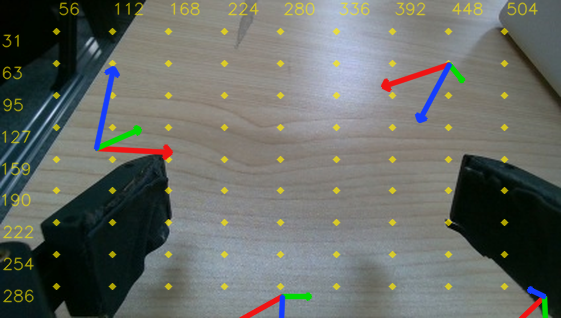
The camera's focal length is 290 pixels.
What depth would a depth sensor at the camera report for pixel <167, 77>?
15.2 cm from the camera.
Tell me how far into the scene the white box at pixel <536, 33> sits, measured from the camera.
Around 21.0 cm.
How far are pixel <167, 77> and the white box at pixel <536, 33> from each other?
Looks like 25.9 cm.
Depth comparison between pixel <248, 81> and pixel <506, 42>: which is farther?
pixel <506, 42>
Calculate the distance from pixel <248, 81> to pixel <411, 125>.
Roughly 9.4 cm in a straight line.
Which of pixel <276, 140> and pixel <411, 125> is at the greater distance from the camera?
Pixel <411, 125> sits farther back.
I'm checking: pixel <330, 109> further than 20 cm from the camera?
No.
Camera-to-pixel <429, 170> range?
Pixel <429, 170> sits about 14.1 cm away.
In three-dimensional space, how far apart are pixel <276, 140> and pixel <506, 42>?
About 22.8 cm apart.
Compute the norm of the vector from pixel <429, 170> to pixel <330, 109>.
About 5.9 cm.
